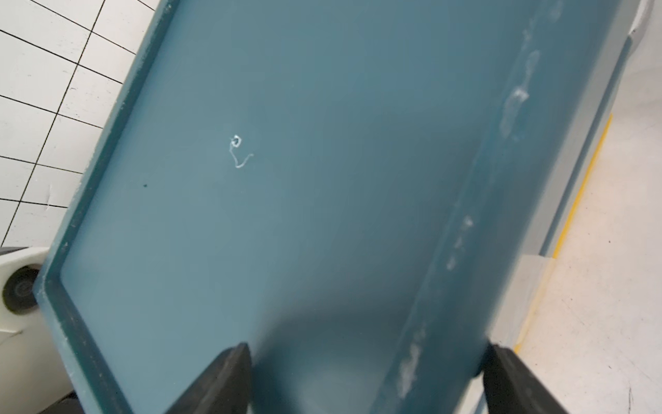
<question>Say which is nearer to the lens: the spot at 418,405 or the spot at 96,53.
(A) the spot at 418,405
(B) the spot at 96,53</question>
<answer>A</answer>
